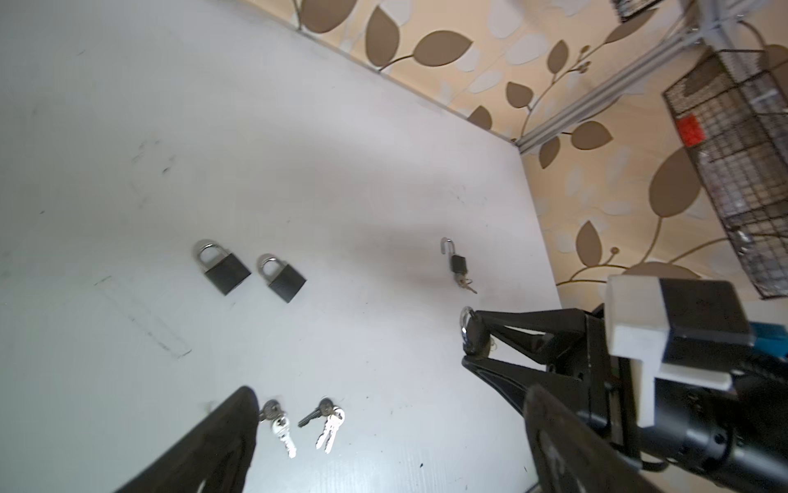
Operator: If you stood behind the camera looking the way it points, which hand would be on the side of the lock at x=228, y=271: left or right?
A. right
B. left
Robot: B.
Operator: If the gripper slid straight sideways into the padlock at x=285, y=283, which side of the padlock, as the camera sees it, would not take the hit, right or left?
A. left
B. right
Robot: A.
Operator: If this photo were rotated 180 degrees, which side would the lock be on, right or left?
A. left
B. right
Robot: B.
